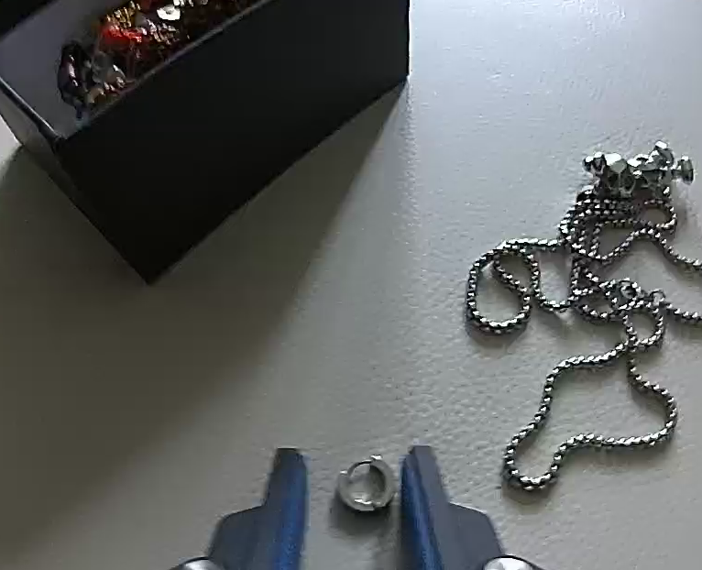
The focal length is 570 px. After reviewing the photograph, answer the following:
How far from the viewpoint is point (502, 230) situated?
152mm

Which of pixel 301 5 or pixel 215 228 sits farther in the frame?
pixel 215 228

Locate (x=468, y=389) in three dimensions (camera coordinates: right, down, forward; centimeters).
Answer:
(2.8, 2.4, 13.0)

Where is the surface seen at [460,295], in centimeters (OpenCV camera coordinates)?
(2.8, 0.3, 14.3)

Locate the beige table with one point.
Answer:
[158,426]

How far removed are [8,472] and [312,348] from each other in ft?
0.29

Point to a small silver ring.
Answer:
[364,483]

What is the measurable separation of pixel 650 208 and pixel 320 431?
11.4cm

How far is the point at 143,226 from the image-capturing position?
5.36 inches

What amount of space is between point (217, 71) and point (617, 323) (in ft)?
0.38

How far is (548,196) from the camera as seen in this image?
15.7cm

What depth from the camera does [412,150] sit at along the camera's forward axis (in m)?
0.17

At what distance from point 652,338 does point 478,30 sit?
134mm

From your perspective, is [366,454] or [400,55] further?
[400,55]

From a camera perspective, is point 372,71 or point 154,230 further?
point 372,71

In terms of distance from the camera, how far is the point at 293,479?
0.10 metres

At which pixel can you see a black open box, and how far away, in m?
(249, 96), 0.136 m

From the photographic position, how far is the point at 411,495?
3.93 inches

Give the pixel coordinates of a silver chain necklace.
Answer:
(607, 298)

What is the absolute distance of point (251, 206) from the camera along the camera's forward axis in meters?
0.16

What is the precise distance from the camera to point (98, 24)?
18.0 cm
